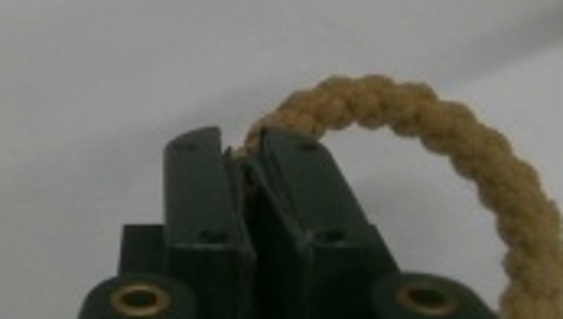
The spot at pixel <222, 193> lies at roughly 9.1 cm from the camera.
The spot at pixel <125, 161> lies at roughly 15.0 cm from the camera.
The spot at pixel <53, 242> lies at roughly 13.8 cm from the camera.
